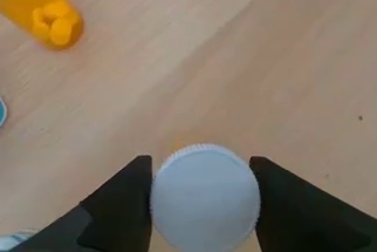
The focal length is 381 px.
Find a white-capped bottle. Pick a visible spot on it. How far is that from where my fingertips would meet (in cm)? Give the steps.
Where the fingertips would meet: at (203, 178), depth ≈ 11.0 cm
White-capped bottle: at (203, 198), depth ≈ 8.8 cm
Forward = object depth - fingertip depth = 8.8 - 11.0 = -2.2 cm
Right of the fingertips ≈ -0.2 cm
Down from the fingertips ≈ 0.1 cm
Total distance = √(forward² + right² + down²) = √((-2.2)² + (-0.2)² + 0.1²) = 2.2 cm
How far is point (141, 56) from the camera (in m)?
0.160
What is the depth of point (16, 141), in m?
0.160
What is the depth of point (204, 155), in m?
0.089
